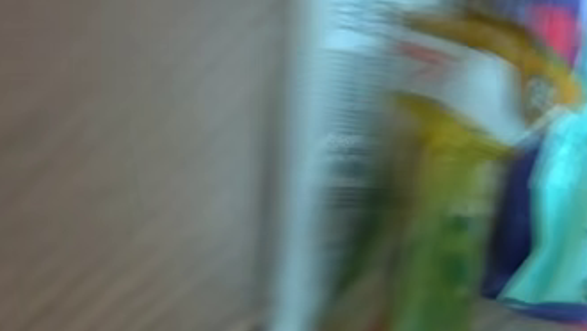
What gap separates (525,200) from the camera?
17.7cm

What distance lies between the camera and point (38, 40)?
252mm

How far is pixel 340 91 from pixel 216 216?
8.0cm

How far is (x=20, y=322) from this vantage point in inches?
10.41

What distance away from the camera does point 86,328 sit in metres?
0.26

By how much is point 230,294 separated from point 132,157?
72 millimetres

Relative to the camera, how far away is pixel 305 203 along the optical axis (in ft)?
0.73

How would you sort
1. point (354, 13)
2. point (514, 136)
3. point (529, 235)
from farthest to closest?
point (354, 13), point (529, 235), point (514, 136)

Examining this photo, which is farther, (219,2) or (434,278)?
(219,2)

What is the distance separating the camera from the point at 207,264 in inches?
10.03

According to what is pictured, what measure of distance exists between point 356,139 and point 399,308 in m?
0.08

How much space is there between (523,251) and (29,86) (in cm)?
20.8

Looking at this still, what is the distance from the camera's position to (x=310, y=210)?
0.22 m

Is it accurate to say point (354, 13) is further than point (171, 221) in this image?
No

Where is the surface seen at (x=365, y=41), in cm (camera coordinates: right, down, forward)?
(2.7, -4.5, 21.1)

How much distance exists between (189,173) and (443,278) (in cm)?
13.1

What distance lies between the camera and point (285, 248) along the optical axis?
0.753 ft

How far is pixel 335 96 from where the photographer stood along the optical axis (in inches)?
8.47

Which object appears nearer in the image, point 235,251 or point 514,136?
point 514,136

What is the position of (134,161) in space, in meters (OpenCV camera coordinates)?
(-0.067, -0.002, 0.253)

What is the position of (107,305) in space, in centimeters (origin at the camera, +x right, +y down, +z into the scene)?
(-8.1, 6.2, 26.0)

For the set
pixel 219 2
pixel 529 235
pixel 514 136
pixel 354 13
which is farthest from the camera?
pixel 219 2

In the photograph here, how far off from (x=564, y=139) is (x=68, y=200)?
0.20 metres
